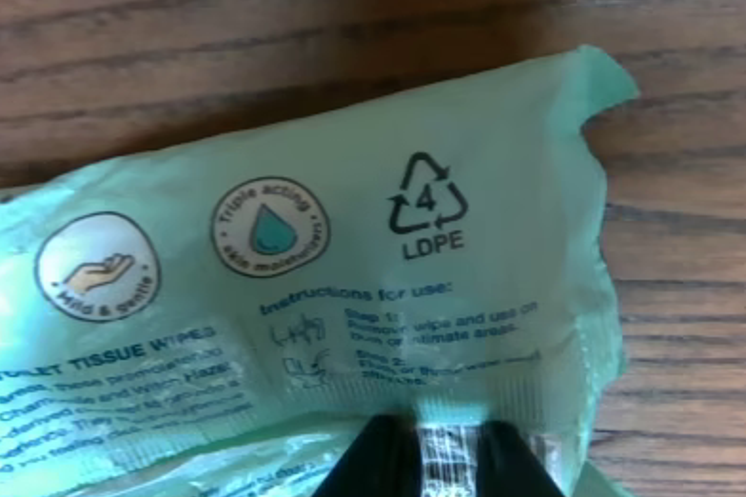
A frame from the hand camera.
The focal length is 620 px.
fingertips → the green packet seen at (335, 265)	3.8cm
